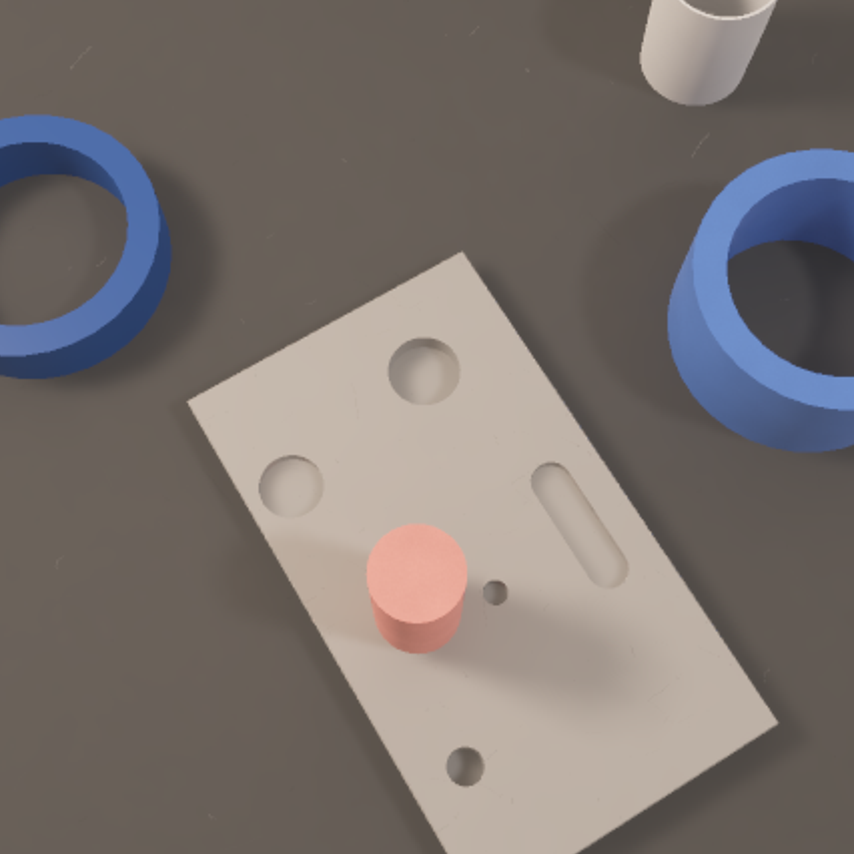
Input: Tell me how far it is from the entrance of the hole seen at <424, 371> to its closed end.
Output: 1.0 cm
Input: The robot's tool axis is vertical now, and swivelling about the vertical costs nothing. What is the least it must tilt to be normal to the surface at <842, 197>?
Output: 90 degrees
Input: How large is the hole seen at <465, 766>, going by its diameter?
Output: 1.3 cm
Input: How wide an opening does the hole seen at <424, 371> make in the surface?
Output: 2.7 cm
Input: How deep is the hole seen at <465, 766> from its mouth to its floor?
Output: 1.1 cm
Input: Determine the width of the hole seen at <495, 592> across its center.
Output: 0.9 cm
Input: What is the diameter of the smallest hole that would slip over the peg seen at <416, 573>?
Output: 3.0 cm
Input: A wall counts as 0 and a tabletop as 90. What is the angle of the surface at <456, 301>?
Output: 90 degrees
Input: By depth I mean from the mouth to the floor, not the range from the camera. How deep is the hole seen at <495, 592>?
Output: 0.6 cm
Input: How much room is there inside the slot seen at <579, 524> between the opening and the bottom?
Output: 0.4 cm
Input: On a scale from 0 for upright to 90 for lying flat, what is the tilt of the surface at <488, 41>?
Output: 90 degrees
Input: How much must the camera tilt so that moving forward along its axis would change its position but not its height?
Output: 71 degrees
